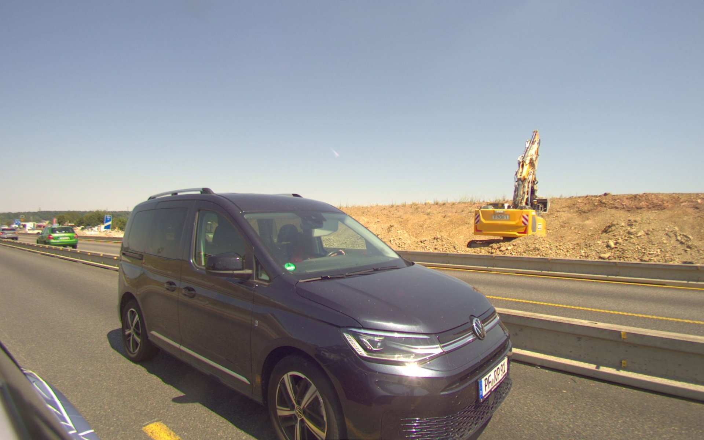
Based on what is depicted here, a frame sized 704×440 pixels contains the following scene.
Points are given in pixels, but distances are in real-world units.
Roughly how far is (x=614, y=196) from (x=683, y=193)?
4.68 m

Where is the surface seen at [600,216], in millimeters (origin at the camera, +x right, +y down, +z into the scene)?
(22583, -232, 32585)

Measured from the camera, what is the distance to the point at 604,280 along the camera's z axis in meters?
9.17

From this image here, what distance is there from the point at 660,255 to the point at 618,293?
7.38 m

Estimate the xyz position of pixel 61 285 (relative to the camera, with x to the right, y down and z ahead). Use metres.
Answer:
(-7.37, 1.66, 9.44)

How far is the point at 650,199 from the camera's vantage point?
31566mm

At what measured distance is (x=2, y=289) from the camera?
8.91m

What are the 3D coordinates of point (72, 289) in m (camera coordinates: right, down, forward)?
(-6.60, 1.65, 8.81)

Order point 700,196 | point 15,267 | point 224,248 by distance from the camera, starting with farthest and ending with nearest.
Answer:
1. point 700,196
2. point 15,267
3. point 224,248

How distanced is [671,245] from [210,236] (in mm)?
15404

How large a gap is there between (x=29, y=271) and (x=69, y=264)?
2330mm

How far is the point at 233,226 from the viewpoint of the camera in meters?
5.32

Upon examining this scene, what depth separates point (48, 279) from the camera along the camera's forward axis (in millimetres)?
10696

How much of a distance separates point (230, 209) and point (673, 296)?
8.40 meters

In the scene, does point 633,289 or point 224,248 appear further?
point 633,289

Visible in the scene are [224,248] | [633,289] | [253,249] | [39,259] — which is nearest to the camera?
[253,249]

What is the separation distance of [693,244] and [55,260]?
25.6 metres

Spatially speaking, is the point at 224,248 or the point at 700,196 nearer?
the point at 224,248

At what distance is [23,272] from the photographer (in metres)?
12.3

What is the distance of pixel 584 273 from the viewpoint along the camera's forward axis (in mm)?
9477

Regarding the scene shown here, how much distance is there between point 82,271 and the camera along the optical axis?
40.9ft

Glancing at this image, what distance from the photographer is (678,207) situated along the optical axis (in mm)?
29711

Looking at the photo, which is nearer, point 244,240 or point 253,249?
point 253,249
